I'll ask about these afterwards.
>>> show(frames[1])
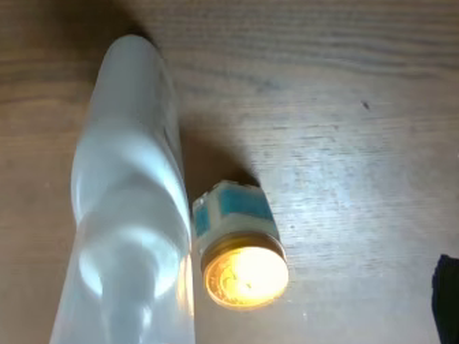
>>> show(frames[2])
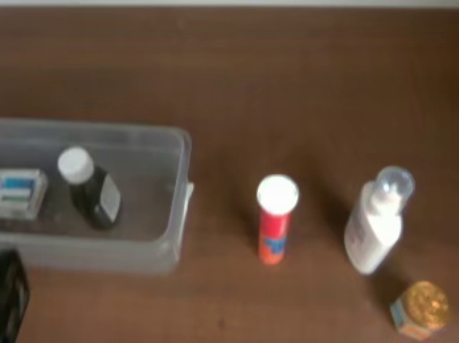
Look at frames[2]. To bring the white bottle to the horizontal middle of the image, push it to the left.
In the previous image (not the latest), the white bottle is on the left.
